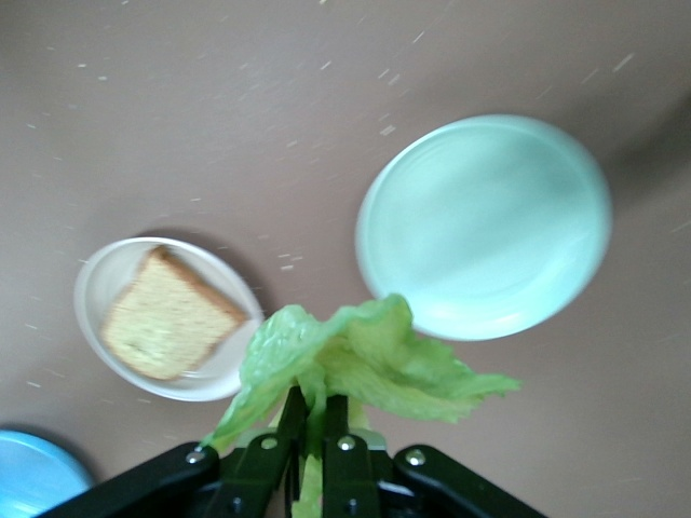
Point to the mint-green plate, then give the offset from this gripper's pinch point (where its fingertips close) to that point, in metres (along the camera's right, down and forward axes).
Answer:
(486,227), offset (0.132, -0.089, 0.202)

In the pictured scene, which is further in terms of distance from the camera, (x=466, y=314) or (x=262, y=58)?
(x=466, y=314)

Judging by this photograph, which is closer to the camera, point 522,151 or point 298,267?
point 522,151

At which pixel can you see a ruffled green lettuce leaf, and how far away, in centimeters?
[356, 357], 14.7 centimeters

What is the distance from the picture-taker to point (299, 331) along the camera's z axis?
148 millimetres

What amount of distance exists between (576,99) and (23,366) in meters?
0.664

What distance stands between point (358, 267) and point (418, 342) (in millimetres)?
260

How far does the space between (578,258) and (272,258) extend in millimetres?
276

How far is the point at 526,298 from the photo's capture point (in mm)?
383

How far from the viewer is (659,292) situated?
1.238 feet

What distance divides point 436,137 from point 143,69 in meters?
0.252

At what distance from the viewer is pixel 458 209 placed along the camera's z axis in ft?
1.185

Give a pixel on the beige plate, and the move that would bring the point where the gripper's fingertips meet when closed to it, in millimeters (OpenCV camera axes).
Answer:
[92, 292], offset (-250, -27, 260)

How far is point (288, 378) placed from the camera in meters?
0.145

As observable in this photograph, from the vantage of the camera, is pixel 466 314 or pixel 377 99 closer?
pixel 377 99

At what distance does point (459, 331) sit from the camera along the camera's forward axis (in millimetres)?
394

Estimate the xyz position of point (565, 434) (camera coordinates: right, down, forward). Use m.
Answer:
(0.241, 0.193, 0.459)

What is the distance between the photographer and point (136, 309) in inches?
16.75

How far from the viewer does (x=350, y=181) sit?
368mm

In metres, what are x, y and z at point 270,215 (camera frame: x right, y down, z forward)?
(-0.072, -0.043, 0.391)
